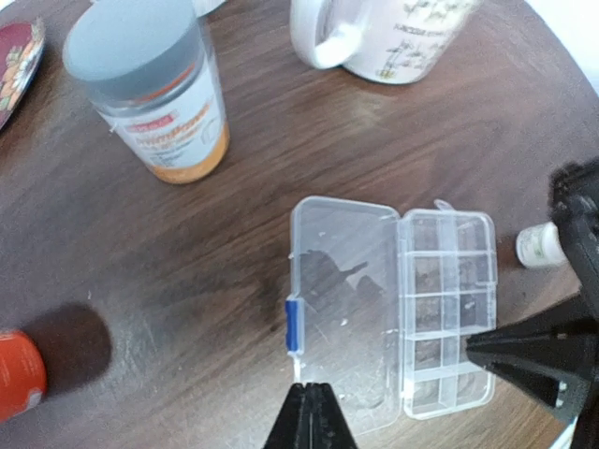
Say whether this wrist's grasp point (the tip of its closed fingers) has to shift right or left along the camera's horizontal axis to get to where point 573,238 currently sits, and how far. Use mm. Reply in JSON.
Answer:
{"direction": "right", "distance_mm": 71}

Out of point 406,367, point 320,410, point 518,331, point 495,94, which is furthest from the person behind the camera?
point 495,94

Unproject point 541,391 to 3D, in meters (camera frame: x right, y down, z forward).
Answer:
(0.128, 0.086, 0.126)

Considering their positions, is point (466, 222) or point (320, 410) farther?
point (466, 222)

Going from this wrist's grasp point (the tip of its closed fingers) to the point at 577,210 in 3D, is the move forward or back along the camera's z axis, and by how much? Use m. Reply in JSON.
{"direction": "back", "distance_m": 0.028}

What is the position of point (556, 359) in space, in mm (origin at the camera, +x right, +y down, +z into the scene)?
(109, 55, 102)

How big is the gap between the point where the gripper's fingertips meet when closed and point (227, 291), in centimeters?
9.6

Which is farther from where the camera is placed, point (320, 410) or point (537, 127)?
point (537, 127)

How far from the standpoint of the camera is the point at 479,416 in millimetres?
179

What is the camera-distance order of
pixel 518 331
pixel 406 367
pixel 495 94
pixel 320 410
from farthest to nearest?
pixel 495 94, pixel 406 367, pixel 518 331, pixel 320 410

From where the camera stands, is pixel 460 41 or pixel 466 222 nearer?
pixel 466 222

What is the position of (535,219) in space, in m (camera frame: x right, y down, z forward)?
(0.187, -0.012, 0.213)

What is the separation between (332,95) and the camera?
205 mm

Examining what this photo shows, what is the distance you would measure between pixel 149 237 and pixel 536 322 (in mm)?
221

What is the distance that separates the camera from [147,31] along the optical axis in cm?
8.1

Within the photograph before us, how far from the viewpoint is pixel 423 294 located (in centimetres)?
18.5

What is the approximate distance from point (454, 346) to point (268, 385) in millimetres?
117

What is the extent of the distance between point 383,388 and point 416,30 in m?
0.215

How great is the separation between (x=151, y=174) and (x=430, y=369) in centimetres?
21.3

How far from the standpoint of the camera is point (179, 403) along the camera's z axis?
0.159m

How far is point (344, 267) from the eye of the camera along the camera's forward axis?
0.603 feet

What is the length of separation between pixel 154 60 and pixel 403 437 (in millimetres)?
236

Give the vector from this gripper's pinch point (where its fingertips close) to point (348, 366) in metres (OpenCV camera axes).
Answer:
(0.023, 0.025, 0.082)

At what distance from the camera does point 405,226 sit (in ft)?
0.609

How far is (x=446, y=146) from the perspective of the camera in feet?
0.690

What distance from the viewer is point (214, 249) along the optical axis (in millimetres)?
177

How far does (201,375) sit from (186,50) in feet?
0.537
